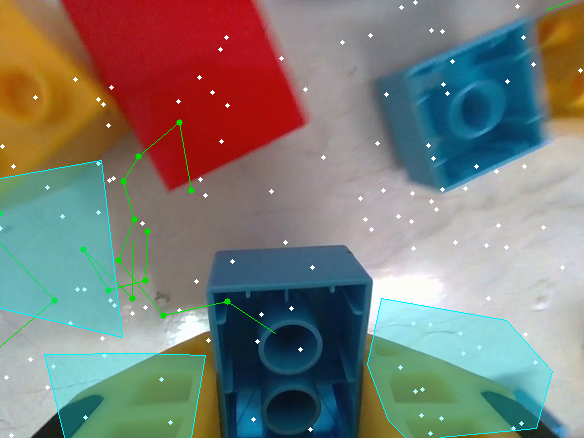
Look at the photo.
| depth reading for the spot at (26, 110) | 5.7 cm |
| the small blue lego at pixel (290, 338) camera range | 8.0 cm |
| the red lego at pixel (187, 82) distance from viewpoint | 6.6 cm |
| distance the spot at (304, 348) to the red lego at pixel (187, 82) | 5.8 cm |
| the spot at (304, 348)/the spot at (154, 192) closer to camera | The spot at (304, 348) |
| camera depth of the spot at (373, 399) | 6.2 cm |
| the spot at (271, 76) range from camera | 6.9 cm |
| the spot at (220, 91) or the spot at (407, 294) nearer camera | The spot at (220, 91) |
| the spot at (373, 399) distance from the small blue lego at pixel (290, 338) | 2.4 cm |
